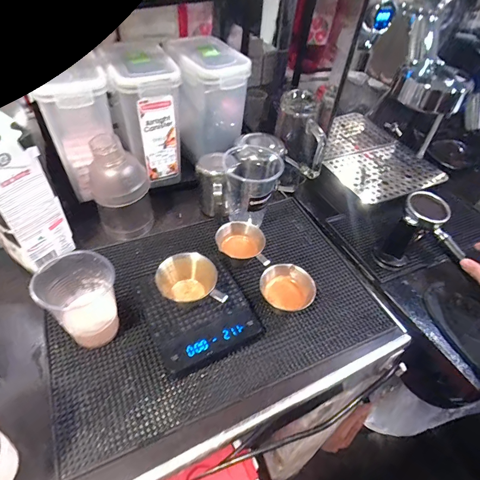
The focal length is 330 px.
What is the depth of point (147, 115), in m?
0.525
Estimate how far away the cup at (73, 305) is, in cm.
39.7
